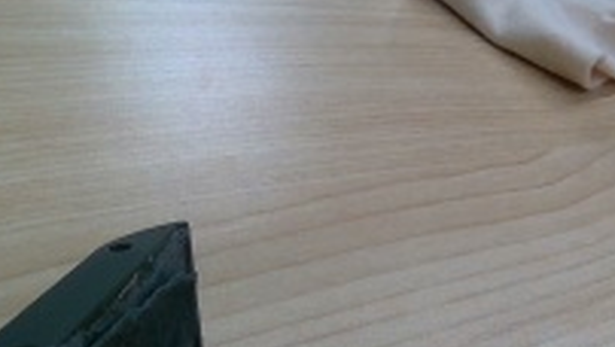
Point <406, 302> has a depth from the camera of 144 mm.
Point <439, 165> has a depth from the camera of 180 mm.
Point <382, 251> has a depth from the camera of 154 mm.
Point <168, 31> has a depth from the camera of 205 mm.
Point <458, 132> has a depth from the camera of 192 mm.
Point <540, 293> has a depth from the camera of 150 mm.
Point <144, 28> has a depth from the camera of 203 mm.
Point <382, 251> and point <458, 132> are 55 mm apart.
